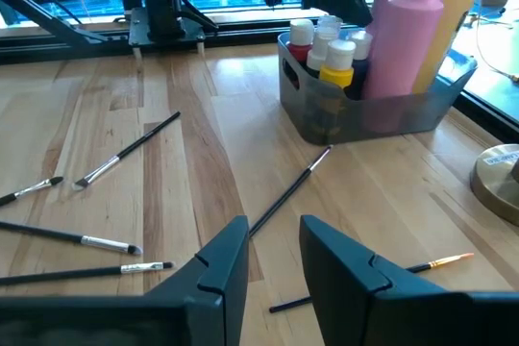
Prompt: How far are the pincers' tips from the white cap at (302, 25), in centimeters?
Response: 29.8 cm

